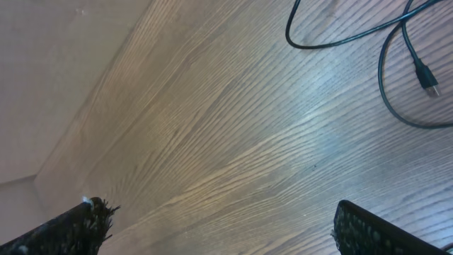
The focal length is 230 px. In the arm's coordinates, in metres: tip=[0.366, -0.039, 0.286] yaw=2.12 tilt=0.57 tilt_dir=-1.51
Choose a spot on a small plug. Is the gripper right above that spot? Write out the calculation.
Small plug: at (428, 81)
Spot straight below the gripper: (321, 121)
Gap right in the image ≈ 0.119 m
Gap up in the image ≈ 0.058 m
Image right, in the arm's axes = (cos(yaw), sin(yaw)) = (cos(2.12), sin(2.12)) = (-0.522, 0.853)
Image up, in the arm's axes = (-sin(yaw), cos(yaw)) = (-0.853, -0.522)
Move = gap right × image right + gap up × image up = 0.119 × (-0.522, 0.853) + 0.058 × (-0.853, -0.522) = (-0.112, 0.071) m
Target = tip + move = (0.366, -0.039) + (-0.112, 0.071) = (0.254, 0.032) m
Distance to move = √((-0.112)² + 0.071²) = 0.133 m
Lined up (within 0.02 m)? 0.133 ≥ 0.02, so no
